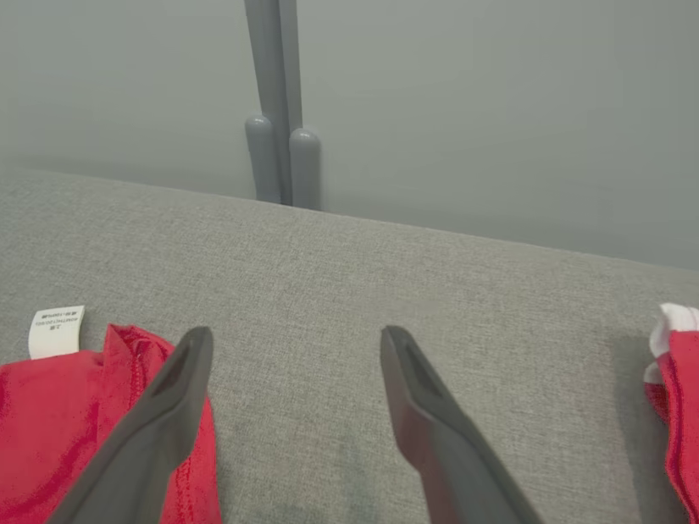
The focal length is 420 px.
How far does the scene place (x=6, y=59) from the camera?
1.815ft

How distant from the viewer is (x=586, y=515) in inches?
6.89

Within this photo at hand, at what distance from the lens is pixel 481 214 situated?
1.878 ft

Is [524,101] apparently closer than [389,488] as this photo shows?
No

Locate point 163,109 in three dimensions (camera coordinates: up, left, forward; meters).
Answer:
(0.212, 0.258, 0.568)

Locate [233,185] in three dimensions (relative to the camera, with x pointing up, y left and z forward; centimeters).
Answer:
(12.0, 18.4, 65.2)

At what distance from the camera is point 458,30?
0.416 meters

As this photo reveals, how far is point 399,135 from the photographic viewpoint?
51.5 cm

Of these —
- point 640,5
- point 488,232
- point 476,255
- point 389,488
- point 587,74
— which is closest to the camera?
point 389,488

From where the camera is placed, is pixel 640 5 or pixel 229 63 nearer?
pixel 640 5

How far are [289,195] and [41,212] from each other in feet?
1.262

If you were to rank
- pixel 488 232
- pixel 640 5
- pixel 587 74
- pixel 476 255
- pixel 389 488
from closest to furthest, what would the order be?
pixel 389 488, pixel 476 255, pixel 640 5, pixel 587 74, pixel 488 232

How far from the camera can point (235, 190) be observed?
2.159 ft

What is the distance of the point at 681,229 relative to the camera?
20.35 inches

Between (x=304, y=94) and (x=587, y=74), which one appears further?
(x=304, y=94)

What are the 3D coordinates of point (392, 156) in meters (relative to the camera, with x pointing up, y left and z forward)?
(0.129, -0.049, 0.540)

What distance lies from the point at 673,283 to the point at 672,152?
25.1cm

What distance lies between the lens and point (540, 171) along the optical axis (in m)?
0.507

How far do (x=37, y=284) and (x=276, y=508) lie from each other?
7.64 inches

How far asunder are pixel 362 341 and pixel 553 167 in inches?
14.90

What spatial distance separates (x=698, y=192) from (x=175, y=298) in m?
0.527

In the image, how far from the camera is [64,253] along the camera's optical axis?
0.247 m

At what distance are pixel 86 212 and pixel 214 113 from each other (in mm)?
325
